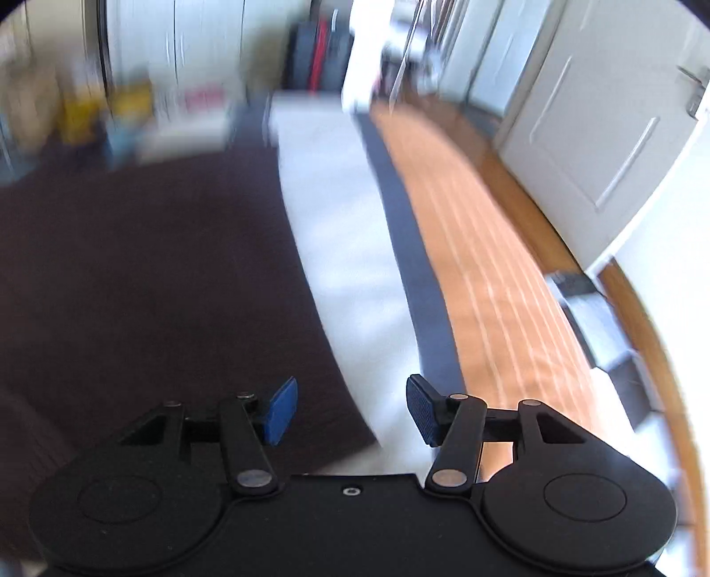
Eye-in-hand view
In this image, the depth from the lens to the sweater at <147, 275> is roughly 22 cm.
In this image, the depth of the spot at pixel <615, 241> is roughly 117 cm.
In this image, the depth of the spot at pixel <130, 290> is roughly 22 cm.
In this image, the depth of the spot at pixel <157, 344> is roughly 20 cm.
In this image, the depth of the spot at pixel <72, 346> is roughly 18 cm.
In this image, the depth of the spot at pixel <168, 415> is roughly 8 cm.
